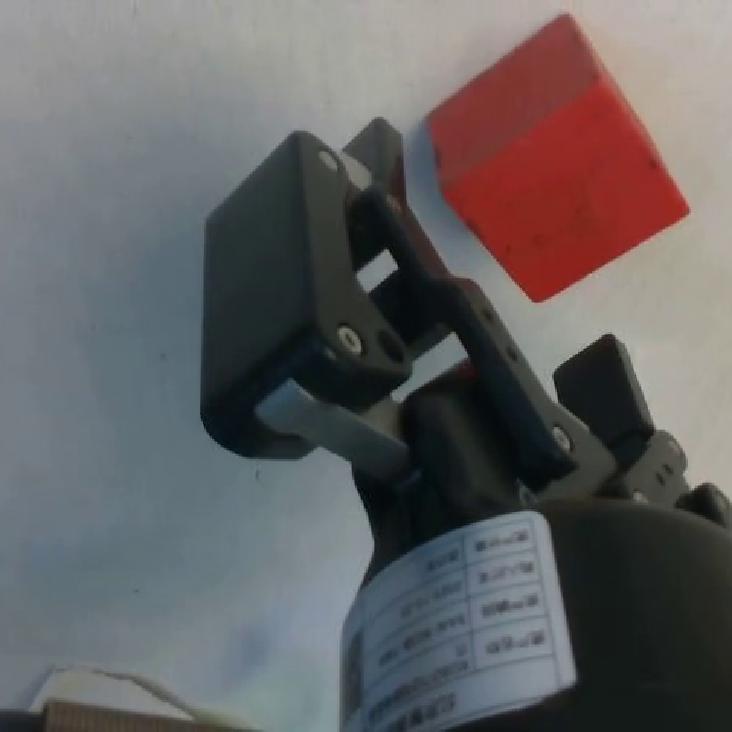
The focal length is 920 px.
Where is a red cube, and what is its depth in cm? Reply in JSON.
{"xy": [551, 168], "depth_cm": 24.0}
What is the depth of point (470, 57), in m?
0.274
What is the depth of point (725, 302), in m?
0.332
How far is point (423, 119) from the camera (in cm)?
28.6
